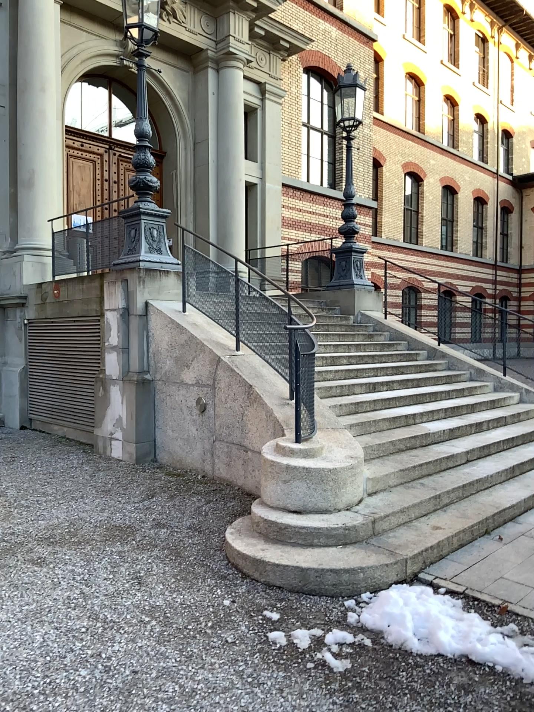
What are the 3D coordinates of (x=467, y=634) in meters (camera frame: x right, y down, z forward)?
(1.08, 1.53, 3.14)

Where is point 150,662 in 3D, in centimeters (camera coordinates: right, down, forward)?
(-56, 151, 283)

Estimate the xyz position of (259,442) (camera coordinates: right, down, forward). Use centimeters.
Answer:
(-6, 77, 480)

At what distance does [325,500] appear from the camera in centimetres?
423

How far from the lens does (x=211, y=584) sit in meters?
3.67

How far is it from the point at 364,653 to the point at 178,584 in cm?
125

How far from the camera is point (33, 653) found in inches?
114

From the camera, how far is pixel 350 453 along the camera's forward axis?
4.49 m

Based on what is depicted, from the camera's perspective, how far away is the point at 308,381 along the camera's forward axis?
15.6ft

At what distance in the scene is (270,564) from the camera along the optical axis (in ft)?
12.1

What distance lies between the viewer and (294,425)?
4.66 metres

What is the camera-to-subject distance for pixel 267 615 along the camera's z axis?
10.9 ft

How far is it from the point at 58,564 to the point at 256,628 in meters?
1.48

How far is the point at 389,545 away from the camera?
157 inches
